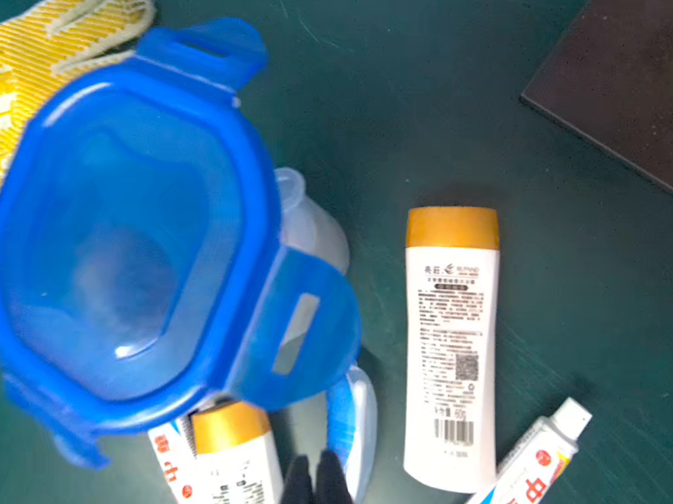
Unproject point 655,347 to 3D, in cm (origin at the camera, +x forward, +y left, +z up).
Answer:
(21.5, -14.5, -4.0)

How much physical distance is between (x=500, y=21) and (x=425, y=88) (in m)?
0.05

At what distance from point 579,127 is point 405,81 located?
0.295ft

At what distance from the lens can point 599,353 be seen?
0.22 meters

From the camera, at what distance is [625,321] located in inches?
8.59

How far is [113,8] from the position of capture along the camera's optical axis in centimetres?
28.2

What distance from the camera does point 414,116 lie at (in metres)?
0.24

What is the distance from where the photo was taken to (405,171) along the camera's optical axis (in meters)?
0.24

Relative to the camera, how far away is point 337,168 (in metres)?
0.25

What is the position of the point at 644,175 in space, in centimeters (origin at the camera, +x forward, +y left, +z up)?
(22.1, -14.6, 3.4)

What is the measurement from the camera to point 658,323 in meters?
0.22

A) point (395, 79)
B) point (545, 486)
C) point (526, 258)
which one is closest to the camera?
point (545, 486)

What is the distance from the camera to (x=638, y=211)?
0.22 meters

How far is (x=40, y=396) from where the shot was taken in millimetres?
114

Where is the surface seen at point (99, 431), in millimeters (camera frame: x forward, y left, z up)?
(112, 62, -43)

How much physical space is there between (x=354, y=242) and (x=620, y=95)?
5.74 inches

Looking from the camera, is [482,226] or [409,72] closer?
[482,226]

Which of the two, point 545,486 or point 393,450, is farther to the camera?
point 393,450

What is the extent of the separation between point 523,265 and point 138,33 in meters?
0.27

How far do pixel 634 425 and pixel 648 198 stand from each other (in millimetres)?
99

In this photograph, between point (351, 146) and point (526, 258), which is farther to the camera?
point (351, 146)

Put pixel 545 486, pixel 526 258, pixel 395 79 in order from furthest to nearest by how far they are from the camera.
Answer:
1. pixel 395 79
2. pixel 526 258
3. pixel 545 486

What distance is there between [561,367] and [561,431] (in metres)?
0.03
